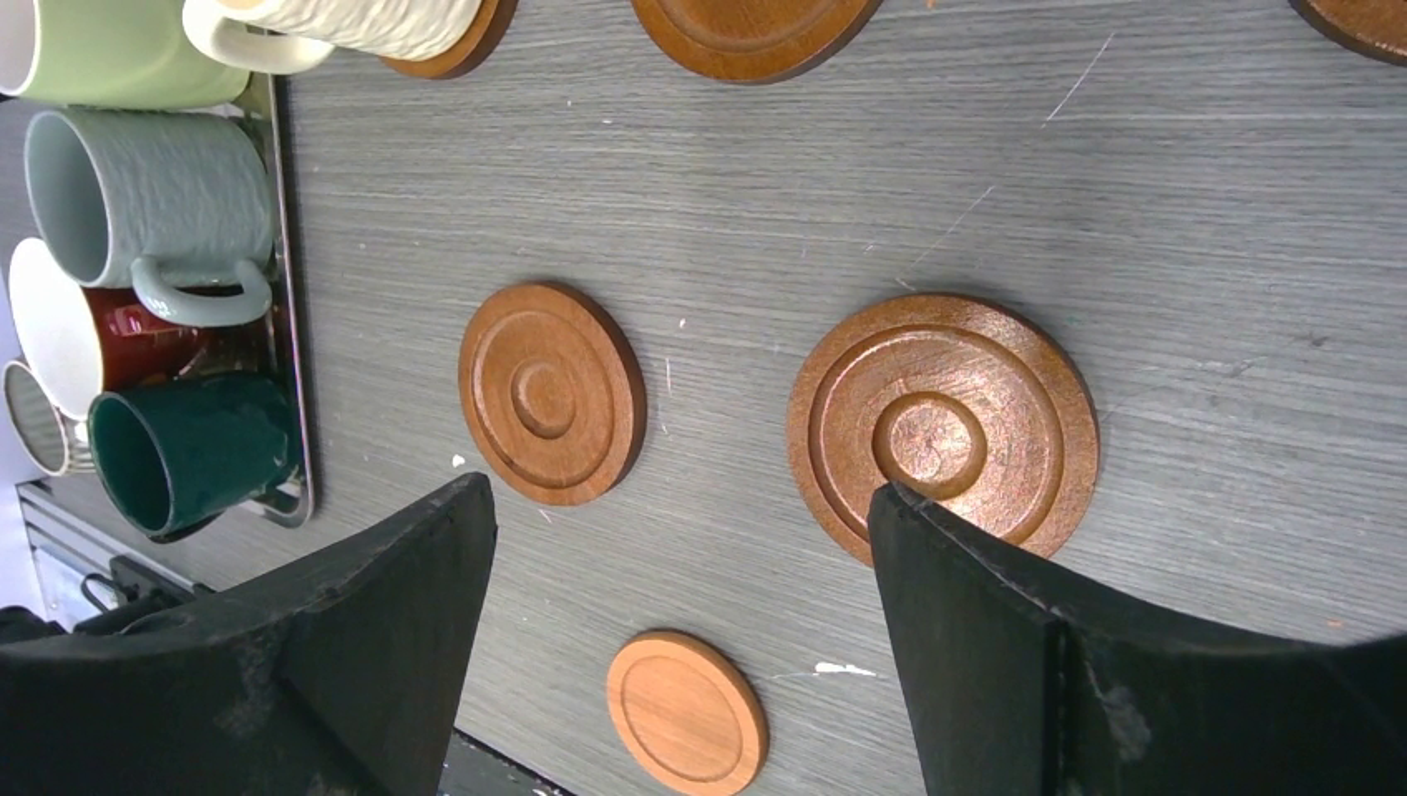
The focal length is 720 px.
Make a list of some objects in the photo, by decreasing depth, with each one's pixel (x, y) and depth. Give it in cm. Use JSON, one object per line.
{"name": "red mug", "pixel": [80, 344], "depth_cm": 42.0}
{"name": "dark green mug", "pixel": [173, 456], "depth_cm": 40.3}
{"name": "metal tray", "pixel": [261, 111], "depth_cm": 40.2}
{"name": "light blue mug", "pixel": [178, 211], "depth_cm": 38.1}
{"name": "round wooden coaster", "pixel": [682, 710], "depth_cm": 35.4}
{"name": "round wooden coaster", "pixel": [553, 392], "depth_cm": 34.7}
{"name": "round wooden coaster", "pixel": [964, 403], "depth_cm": 25.0}

